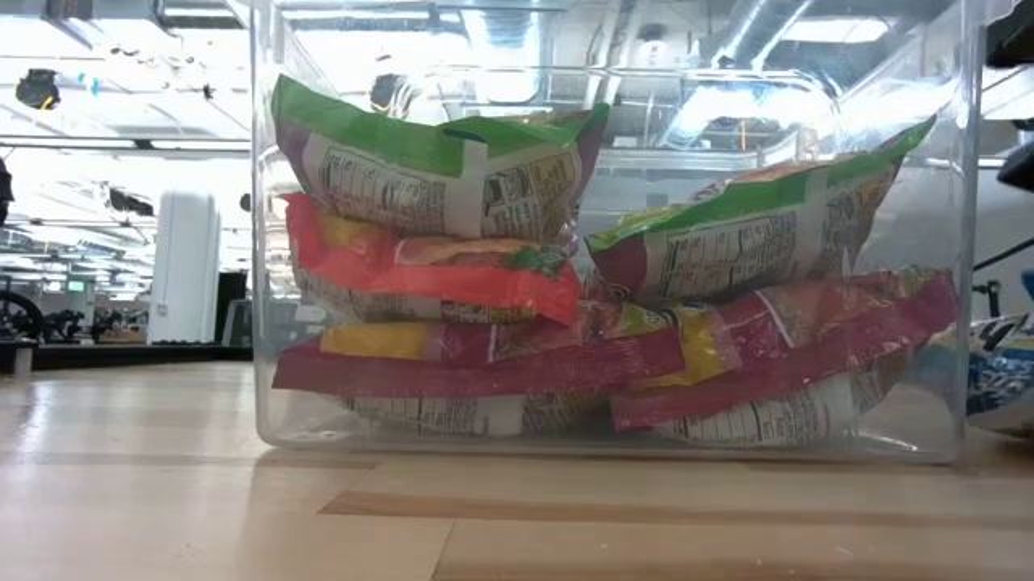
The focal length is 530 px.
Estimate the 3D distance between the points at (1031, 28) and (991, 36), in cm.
1.7
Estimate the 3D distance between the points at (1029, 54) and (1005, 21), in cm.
2.1
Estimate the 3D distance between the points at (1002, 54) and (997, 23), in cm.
1.3
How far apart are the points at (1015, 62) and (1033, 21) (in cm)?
2.7
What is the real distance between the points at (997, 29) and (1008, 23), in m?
0.008
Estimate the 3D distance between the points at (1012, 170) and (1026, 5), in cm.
9.8
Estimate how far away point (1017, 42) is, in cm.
21.7
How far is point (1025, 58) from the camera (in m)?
0.226
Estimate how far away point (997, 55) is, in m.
0.222
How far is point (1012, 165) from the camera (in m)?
0.268
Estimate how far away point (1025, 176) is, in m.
0.274
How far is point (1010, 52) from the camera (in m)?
0.223
